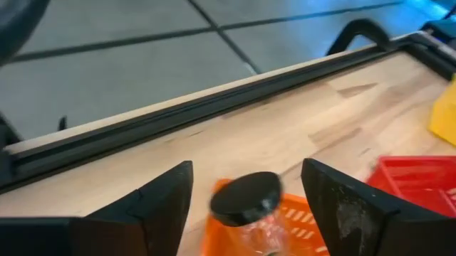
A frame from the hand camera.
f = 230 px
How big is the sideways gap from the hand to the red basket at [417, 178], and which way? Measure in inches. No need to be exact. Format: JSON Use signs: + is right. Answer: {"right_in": 8}
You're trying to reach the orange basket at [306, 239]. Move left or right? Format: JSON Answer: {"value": "right"}
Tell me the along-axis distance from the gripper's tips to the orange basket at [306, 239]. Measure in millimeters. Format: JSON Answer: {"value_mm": 57}
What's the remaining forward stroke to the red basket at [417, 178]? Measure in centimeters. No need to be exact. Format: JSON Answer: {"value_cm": 12}
